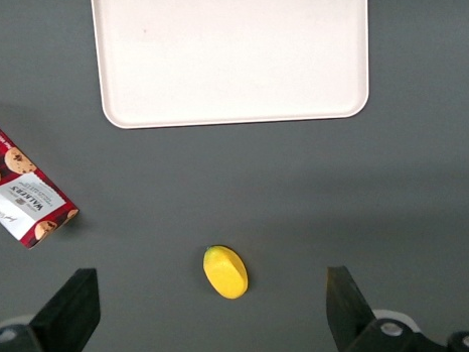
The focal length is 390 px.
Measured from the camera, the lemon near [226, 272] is 56 cm away.
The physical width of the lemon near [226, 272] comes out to 6 cm.
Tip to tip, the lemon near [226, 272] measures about 8 cm.
